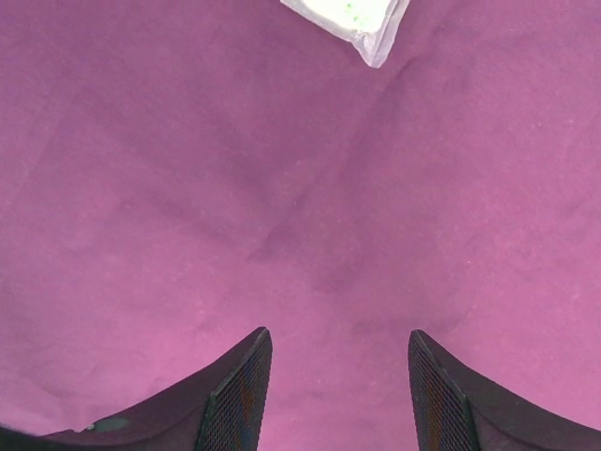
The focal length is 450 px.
[request] Do I correct left or right to get aligned with the purple cloth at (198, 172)?
[reply] Left.
[request] The purple cloth: still ahead of the fingertips after they advance 160 mm in the direction they face? Return a boolean.
[reply] False
